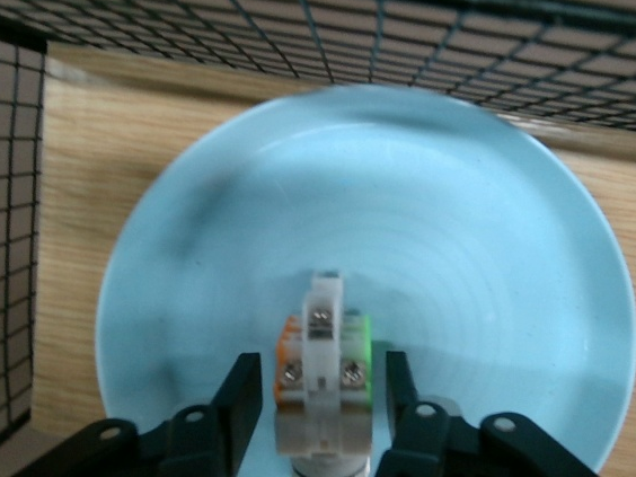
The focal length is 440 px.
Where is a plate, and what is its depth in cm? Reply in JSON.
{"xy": [478, 256], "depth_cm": 16.2}
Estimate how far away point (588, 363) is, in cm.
16.5
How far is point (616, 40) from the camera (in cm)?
8.2
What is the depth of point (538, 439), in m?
0.102
